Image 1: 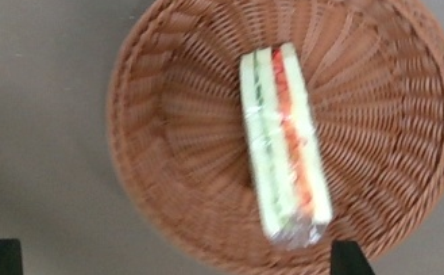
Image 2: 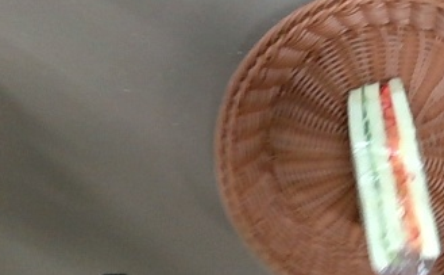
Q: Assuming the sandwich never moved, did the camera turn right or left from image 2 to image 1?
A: Right.
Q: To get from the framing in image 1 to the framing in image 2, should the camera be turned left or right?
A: Left.
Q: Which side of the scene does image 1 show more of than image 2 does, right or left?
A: Right.
